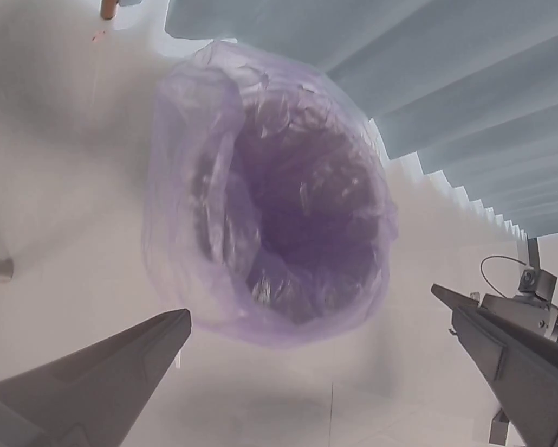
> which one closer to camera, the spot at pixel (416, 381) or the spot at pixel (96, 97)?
spot at pixel (96, 97)
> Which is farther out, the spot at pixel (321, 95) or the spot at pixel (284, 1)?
spot at pixel (284, 1)
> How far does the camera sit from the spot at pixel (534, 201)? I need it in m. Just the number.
1.00
